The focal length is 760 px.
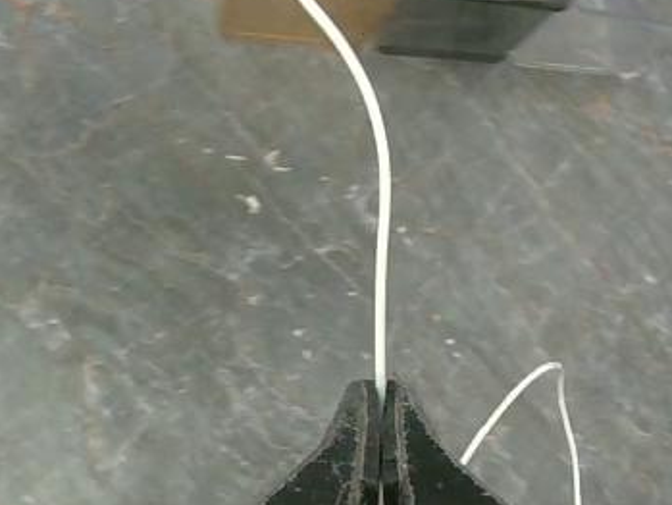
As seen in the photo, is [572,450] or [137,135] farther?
[572,450]

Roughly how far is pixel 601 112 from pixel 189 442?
0.959 feet

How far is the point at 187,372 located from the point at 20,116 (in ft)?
0.434

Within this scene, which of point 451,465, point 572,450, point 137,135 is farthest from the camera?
point 572,450

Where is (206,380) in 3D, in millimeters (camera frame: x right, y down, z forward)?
(-57, 57, 336)

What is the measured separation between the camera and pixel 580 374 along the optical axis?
390 millimetres

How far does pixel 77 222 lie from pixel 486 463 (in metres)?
0.221

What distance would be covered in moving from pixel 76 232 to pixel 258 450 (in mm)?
124

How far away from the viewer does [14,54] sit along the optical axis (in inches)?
13.63

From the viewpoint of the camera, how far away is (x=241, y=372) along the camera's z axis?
341 millimetres

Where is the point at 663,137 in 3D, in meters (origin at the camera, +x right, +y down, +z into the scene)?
(0.196, -0.069, 0.443)

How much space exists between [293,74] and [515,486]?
0.765 ft

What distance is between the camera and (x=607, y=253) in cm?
41.2

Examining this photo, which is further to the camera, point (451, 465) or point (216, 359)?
point (216, 359)

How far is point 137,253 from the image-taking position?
0.341 m

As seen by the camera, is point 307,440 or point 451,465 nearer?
point 451,465

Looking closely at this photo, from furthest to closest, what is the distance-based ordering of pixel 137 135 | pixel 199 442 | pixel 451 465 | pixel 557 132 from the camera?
pixel 557 132 → pixel 137 135 → pixel 199 442 → pixel 451 465

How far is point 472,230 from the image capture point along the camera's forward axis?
391 mm

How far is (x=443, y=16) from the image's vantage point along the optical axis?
0.362 metres

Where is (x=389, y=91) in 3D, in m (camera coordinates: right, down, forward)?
(0.029, -0.082, 0.396)

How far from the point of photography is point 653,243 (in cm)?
42.3

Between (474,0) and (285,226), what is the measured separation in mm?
135

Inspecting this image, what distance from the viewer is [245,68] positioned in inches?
14.79
